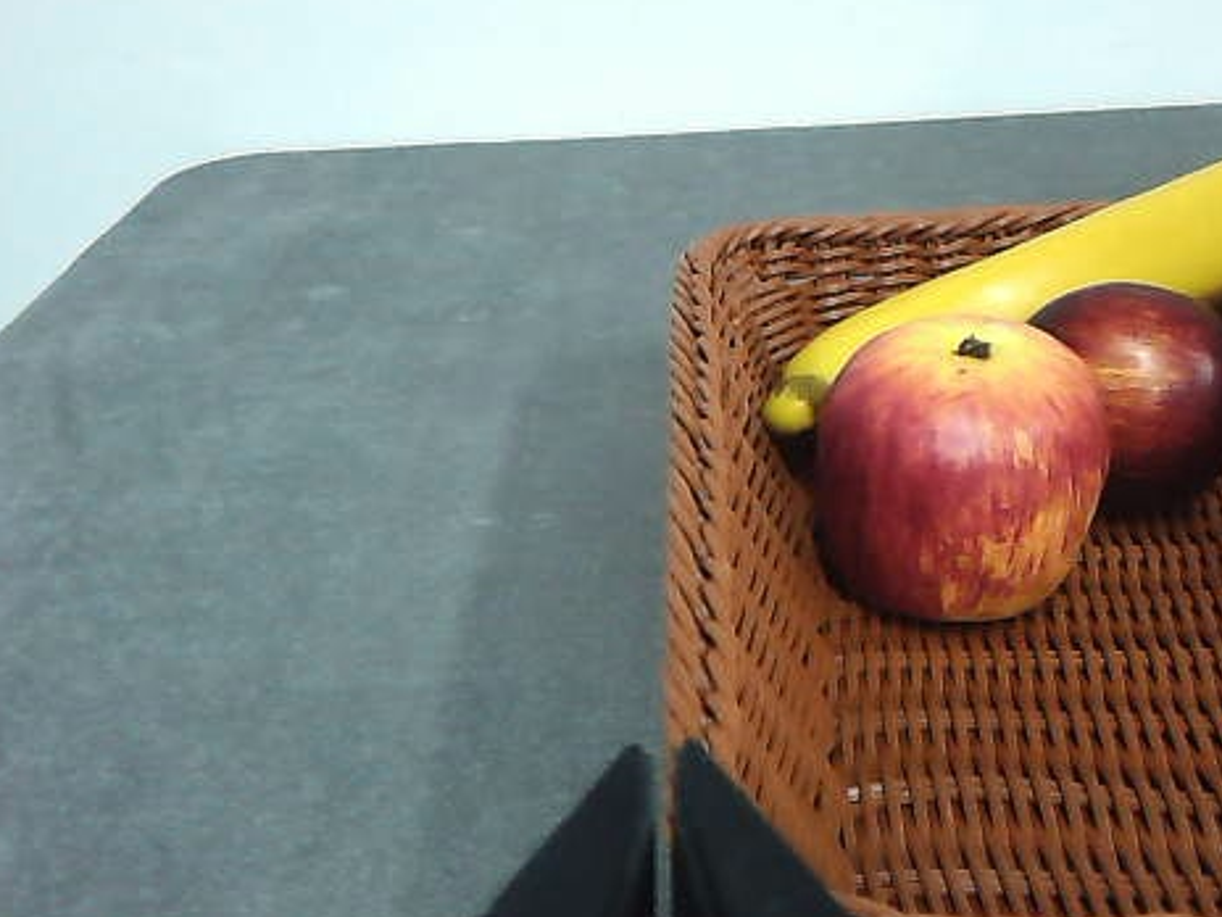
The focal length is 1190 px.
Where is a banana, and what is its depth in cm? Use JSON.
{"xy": [1117, 256], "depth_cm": 34.8}
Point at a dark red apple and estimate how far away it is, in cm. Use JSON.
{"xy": [1160, 391], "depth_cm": 30.7}
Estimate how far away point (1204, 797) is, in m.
0.26
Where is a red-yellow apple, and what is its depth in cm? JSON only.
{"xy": [959, 467], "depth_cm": 26.9}
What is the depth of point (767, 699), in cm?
23.5
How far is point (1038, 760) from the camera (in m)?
0.27
